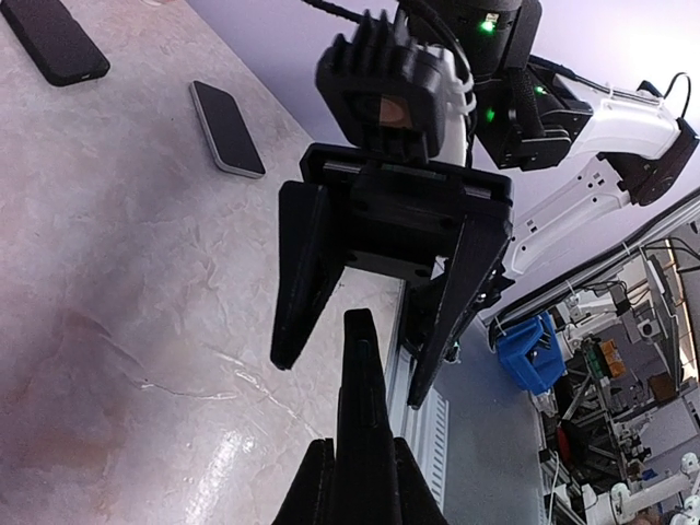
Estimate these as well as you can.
> Is the gap between the camera and the spot at pixel (198, 482) smaller than 10 centimeters? True or false?
false
> Tell me how far into the scene the spot at pixel (85, 107) sits, measured from the camera. No need to be exact.
around 26 centimeters
> Let me know the depth of the spot at pixel (581, 429). No need to be exact.
around 300 centimeters
> closest to cam between the spot at pixel (564, 482) and the spot at pixel (28, 281)?
the spot at pixel (28, 281)
> I'm checking: the spot at pixel (116, 237) further than 10 centimeters from the camera? True or false?
true
